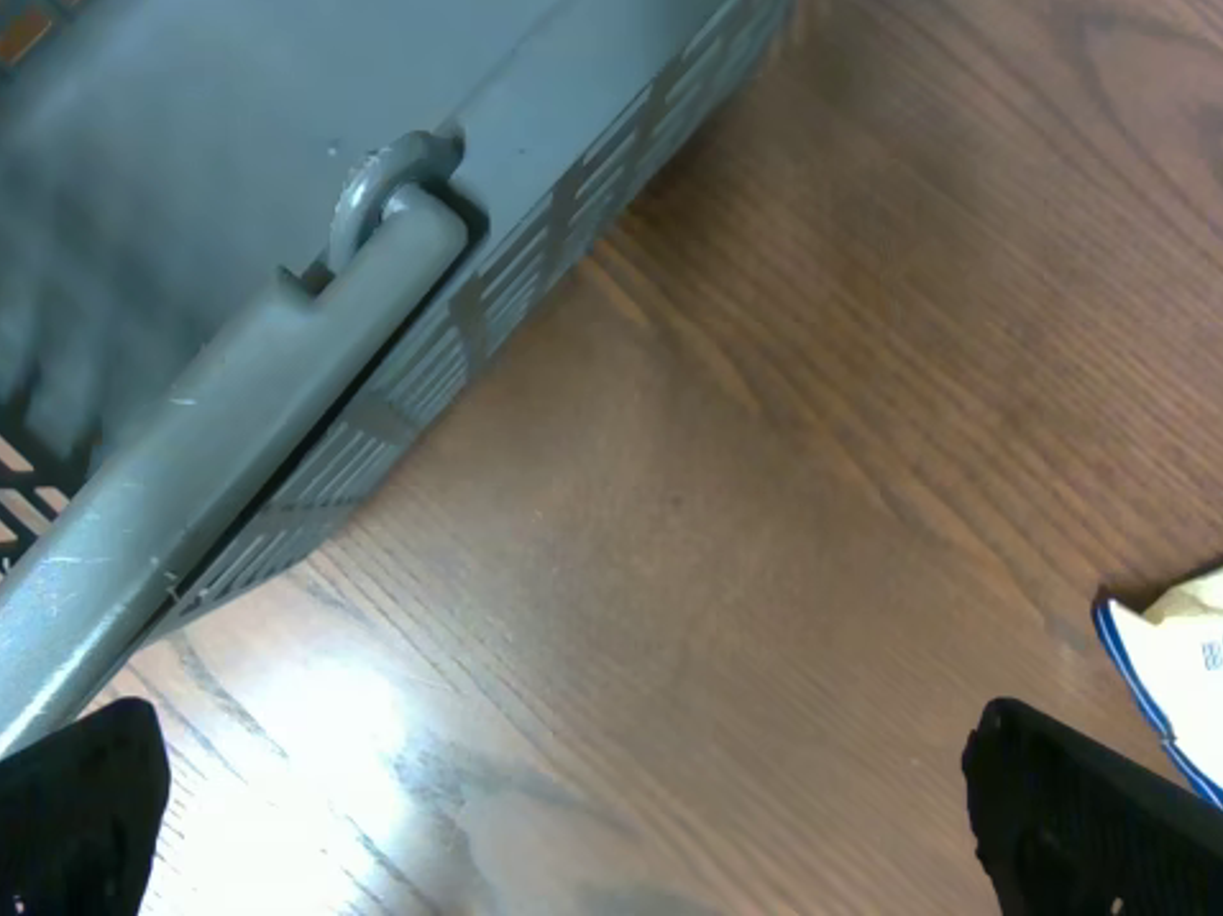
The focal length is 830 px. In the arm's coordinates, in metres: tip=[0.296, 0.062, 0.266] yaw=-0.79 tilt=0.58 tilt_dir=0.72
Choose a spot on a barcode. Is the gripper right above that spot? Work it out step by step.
Barcode: pixel (1221, 651)
Going straight down, the gripper lands at: (527, 611)
Error right in the image ≈ 0.286 m
Error up in the image ≈ -0.012 m
Image right, in the arm's axes = (cos(yaw), sin(yaw)) = (cos(-0.79), sin(-0.79)) = (0.704, -0.710)
Image up, in the arm's axes = (-sin(yaw), cos(yaw)) = (0.710, 0.704)
Move = error right · image right + error up · image up = 0.286 · (0.704, -0.710) + (-0.012) · (0.710, 0.704) = (0.193, -0.212) m
Goal = tip + move = (0.296, 0.062) + (0.193, -0.212) = (0.489, -0.150) m
Length of the move = √(0.193² + (-0.212)²) = 0.287 m
Lined up (within 0.02 m)? 0.287 ≥ 0.02, so no
